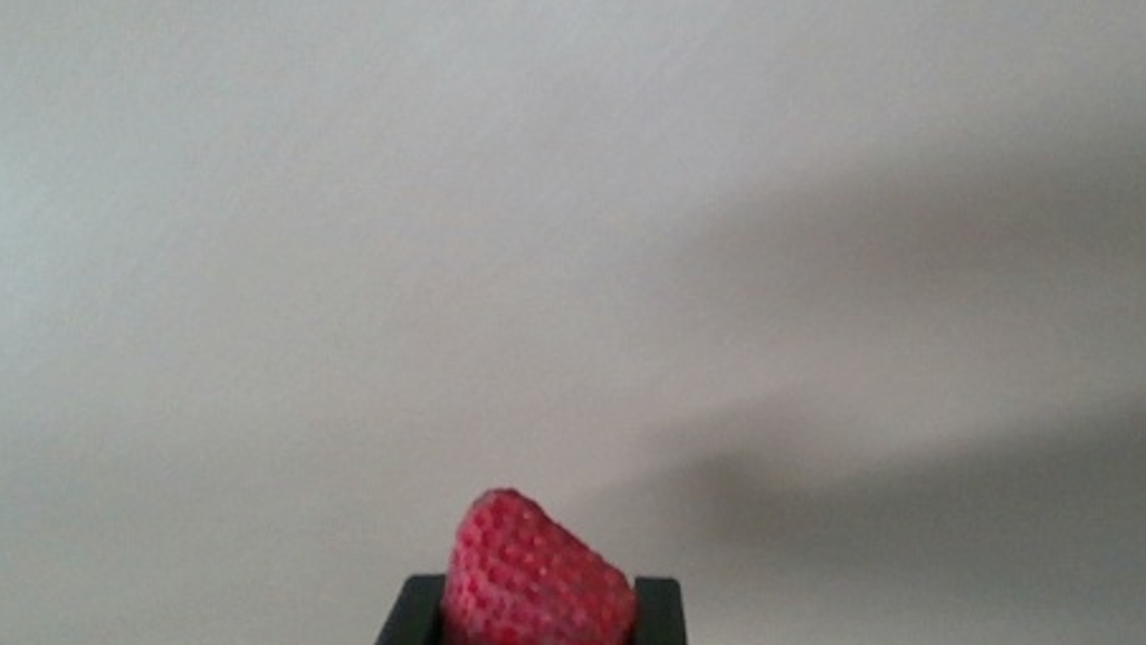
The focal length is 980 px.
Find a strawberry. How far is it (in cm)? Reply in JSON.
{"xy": [540, 615], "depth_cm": 13.6}
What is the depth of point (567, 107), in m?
0.214
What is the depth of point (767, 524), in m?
0.222
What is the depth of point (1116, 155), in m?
0.188
